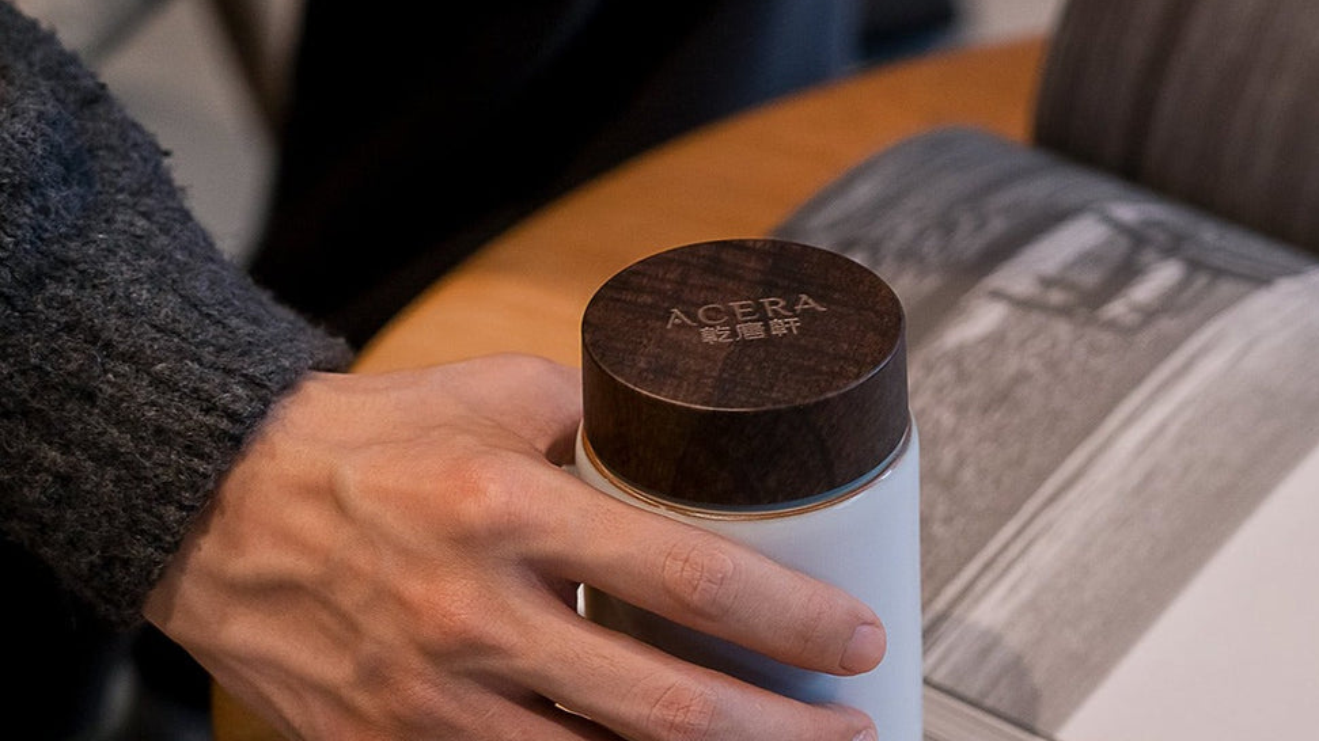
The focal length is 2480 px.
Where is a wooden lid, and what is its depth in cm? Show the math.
Pixel: (743, 372)
Opposite edges: (584, 377), (904, 365)
Apparent size = sqrt((904 - 584)^2 + (377 - 365)^2) = 320 px
Real size ≈ 6.8 cm
Distance = focal length * real size / apparent size = 2480 * 6.8 / 320 = 52.7 cm
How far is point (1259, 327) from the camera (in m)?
0.706
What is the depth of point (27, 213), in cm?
60.2
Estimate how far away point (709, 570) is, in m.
0.519
